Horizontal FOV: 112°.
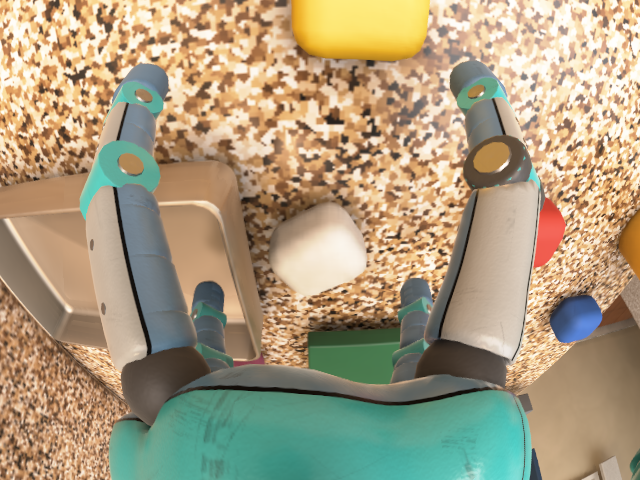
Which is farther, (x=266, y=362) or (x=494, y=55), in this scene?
(x=266, y=362)

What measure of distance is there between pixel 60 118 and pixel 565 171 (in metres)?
0.276

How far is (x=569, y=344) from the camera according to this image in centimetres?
32.0

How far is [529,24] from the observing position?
0.327 feet

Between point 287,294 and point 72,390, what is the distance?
0.308 m

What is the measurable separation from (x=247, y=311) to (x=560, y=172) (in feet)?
0.635

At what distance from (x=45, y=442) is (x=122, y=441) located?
35.0 centimetres

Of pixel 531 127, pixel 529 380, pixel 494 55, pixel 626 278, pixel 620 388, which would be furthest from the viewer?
pixel 620 388

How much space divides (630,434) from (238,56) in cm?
349.5

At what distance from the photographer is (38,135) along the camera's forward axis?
12.3 cm

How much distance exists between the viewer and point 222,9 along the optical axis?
9.9 centimetres

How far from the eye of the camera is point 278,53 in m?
0.114

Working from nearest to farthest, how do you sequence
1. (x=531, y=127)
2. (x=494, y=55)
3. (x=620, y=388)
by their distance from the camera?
(x=494, y=55), (x=531, y=127), (x=620, y=388)

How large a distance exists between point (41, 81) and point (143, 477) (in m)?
0.171

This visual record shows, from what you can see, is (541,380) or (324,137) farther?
(541,380)

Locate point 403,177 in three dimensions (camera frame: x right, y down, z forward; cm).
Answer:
(4.1, -3.1, 15.5)

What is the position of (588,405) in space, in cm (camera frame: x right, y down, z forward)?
(223.3, 137.7, 182.9)

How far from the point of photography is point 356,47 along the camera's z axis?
86 mm

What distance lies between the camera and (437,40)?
0.110 metres

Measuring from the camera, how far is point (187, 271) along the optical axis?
0.620 ft

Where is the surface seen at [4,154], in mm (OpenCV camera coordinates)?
(-188, -51, 126)

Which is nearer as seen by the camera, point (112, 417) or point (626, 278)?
point (626, 278)

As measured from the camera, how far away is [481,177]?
59 millimetres
